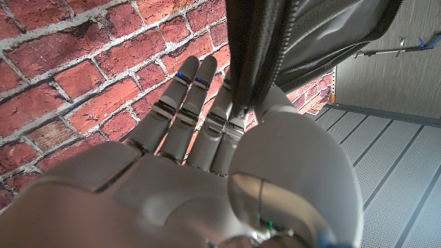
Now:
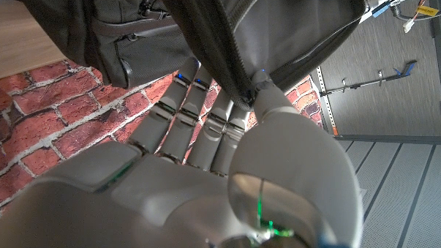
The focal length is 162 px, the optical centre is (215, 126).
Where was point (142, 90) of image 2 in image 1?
[134, 2]
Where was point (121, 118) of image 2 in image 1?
[105, 38]
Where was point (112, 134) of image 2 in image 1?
[93, 58]
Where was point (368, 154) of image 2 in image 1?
[357, 126]
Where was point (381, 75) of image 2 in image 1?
[402, 44]
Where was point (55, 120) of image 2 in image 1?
[4, 20]
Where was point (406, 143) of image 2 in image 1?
[397, 120]
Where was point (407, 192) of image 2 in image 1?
[384, 164]
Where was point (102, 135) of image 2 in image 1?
[79, 57]
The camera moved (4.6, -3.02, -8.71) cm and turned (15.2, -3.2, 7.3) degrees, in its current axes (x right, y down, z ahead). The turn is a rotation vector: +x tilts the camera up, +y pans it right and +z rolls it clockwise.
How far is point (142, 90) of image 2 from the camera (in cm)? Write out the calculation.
Match in image 1: (134, 2)
Lens distortion: small, but non-square pixels can throw off triangulation
Depth ≈ 58.3 cm
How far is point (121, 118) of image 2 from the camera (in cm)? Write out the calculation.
Match in image 1: (105, 38)
Lens distortion: small, but non-square pixels can throw off triangulation
Depth ≈ 54.4 cm
